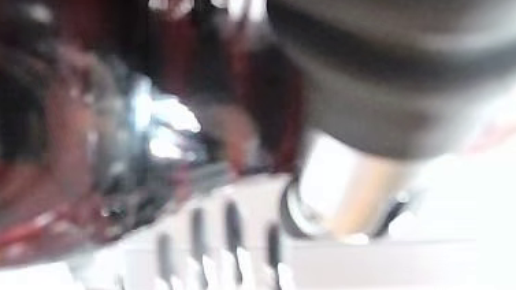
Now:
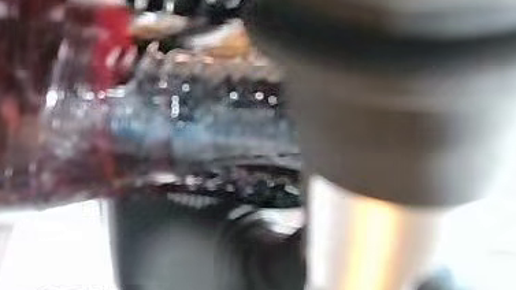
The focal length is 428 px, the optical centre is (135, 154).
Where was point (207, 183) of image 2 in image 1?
moved
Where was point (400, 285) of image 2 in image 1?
on the gripper
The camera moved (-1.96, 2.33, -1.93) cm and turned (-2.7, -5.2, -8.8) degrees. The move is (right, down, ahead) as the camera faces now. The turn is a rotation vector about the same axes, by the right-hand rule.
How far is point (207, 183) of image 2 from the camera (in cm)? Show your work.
In image 1: it moved, so can't triangulate
Estimated depth ~ 11.7 cm
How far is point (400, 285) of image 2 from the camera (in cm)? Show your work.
In image 1: it moves with the camera, so can't triangulate
Estimated depth ~ 8.2 cm
